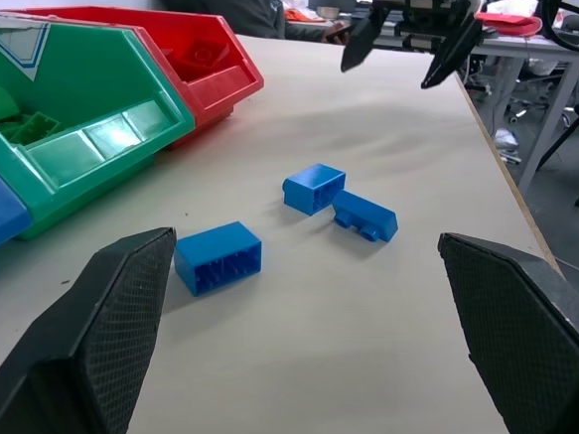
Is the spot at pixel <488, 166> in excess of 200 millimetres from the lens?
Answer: Yes
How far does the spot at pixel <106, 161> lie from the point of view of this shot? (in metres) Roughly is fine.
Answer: 0.19 metres
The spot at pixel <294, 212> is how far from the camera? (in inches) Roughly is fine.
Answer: 9 inches
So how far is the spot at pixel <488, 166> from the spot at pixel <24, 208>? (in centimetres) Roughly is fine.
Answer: 29 centimetres
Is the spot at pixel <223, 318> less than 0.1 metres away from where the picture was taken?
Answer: No
